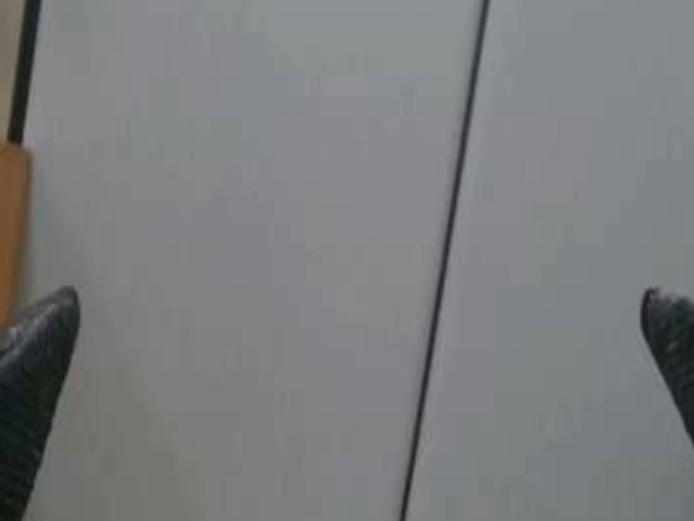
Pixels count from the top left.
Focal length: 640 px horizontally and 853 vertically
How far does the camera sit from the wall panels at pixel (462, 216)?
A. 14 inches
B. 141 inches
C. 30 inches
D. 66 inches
C.
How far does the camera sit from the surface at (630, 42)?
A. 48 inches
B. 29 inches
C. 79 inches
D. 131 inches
B.
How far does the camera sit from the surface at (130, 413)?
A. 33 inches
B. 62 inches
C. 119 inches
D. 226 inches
A.
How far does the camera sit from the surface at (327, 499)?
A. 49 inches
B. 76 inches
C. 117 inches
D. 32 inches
D.
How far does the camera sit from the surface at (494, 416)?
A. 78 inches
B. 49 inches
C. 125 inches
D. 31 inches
D.
